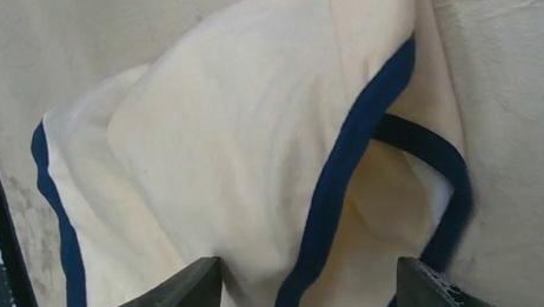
Where along the depth axis is the spot at pixel (59, 279), counting from the camera?
Options: 141 mm | 66 mm | 301 mm | 642 mm
301 mm
How far does the spot at pixel (485, 33) lie from the point of view of this shot?
Options: 136 mm | 65 mm | 31 mm
136 mm
Determine whether the spot at pixel (47, 212) is positioned at a distance of less than 150 mm from the camera.
Options: No | Yes
No
Distance from camera to the spot at pixel (529, 88): does it exceed 200 mm?
Options: Yes | No
No
Distance of the spot at pixel (212, 177) relative to the spot at pixel (47, 212)?
Options: 327 mm | 188 mm | 992 mm | 570 mm
188 mm
